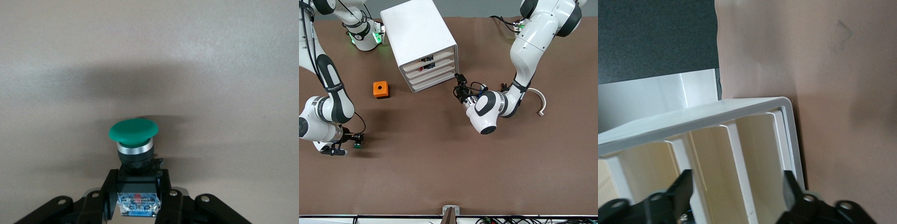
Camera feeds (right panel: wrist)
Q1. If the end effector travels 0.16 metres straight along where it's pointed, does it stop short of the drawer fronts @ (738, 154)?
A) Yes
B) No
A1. B

